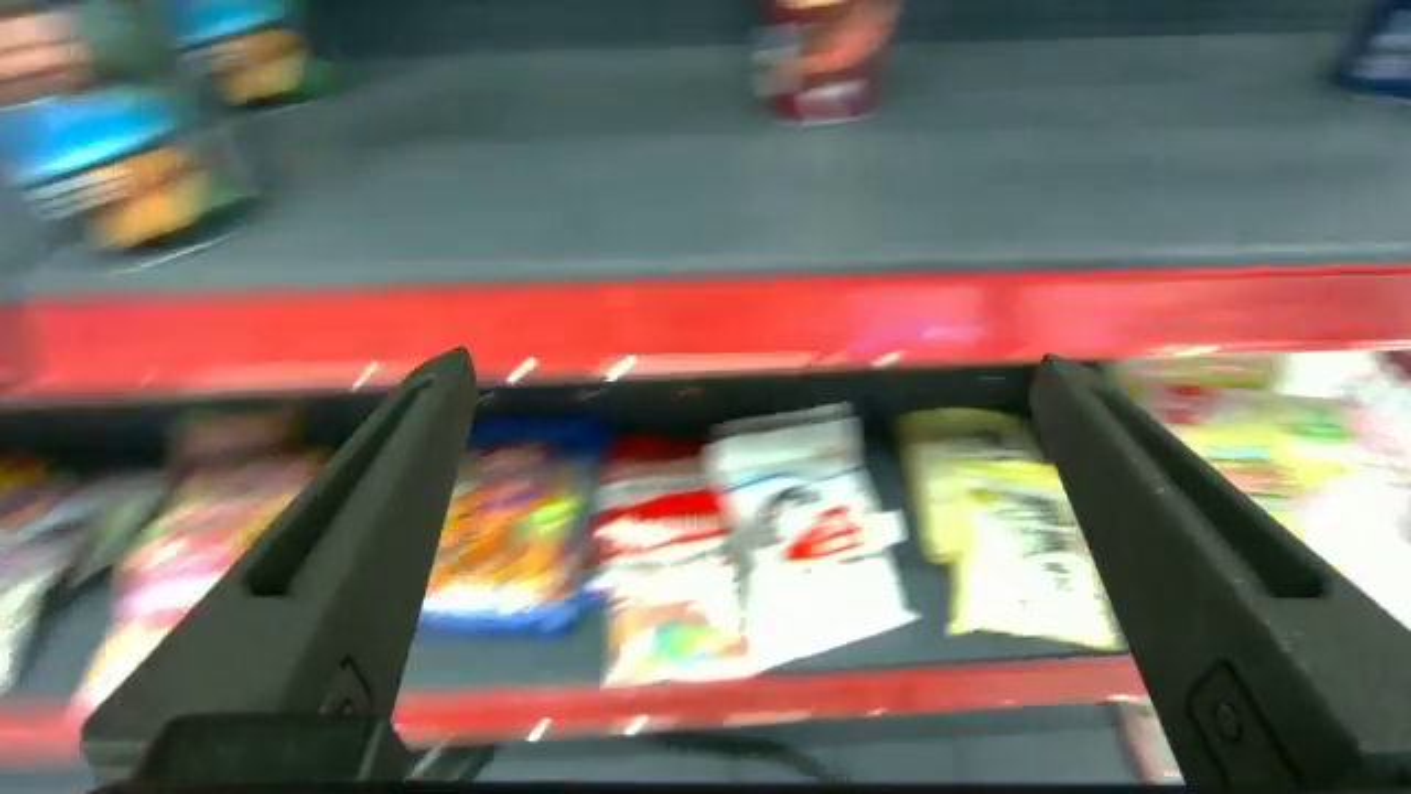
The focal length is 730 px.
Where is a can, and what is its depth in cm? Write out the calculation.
Location: (825, 36)
Edges: (757, 61), (880, 61)
Span in the image = 880 - 757 = 123 px
Physical span ~ 7.3 cm
Depth = focal length * physical span / span in the image = 730 * 7.3 / 123 = 43.3 cm
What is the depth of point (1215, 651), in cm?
8.3
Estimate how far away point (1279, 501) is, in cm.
60.5
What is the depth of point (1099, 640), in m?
0.631
